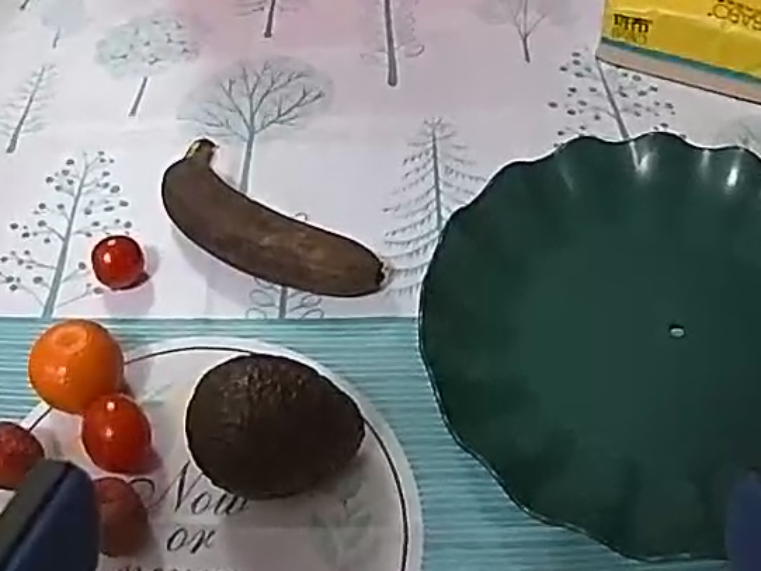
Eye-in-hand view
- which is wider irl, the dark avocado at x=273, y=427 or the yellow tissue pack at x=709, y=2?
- The yellow tissue pack.
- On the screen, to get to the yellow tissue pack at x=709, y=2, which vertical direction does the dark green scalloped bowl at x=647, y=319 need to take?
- Up.
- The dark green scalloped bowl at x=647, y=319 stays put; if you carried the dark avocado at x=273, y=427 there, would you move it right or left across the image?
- Right.
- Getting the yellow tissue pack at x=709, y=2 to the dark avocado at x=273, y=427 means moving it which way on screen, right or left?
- Left.
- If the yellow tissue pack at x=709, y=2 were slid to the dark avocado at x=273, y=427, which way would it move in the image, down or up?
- Down.
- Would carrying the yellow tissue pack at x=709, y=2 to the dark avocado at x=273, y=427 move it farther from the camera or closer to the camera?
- Closer.
